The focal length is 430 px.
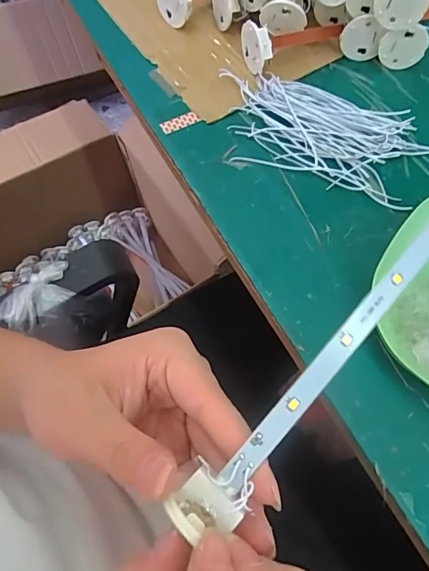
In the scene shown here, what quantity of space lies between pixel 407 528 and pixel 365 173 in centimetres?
22.9

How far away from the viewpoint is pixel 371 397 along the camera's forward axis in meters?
0.246

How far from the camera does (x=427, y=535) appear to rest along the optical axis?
218 mm

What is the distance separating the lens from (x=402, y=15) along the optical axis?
0.318m

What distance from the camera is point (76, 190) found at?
1.060 m

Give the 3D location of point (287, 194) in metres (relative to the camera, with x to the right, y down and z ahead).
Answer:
(0.055, -0.068, 0.309)

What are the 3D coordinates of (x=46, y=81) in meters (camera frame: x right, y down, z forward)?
(-0.515, -0.641, 1.341)

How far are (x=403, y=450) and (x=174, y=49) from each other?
1.223ft

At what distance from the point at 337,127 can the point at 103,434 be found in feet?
0.905

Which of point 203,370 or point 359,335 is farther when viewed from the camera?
point 203,370

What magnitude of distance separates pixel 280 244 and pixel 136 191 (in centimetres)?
84.6

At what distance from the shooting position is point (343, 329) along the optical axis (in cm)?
16.9

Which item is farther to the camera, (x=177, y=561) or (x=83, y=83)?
(x=83, y=83)

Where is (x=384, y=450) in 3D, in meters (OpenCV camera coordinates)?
(0.096, 0.091, 0.235)

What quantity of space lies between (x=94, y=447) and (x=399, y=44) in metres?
0.373

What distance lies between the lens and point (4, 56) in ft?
4.193

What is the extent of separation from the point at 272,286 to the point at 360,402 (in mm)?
88

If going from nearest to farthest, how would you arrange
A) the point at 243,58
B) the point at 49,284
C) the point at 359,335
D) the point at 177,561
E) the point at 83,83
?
the point at 177,561 → the point at 359,335 → the point at 243,58 → the point at 49,284 → the point at 83,83

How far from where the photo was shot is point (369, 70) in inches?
14.33

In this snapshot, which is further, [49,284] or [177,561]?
[49,284]

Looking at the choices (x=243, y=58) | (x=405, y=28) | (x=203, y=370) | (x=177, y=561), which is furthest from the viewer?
(x=243, y=58)

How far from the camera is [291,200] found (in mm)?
307

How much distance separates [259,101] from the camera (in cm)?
34.4
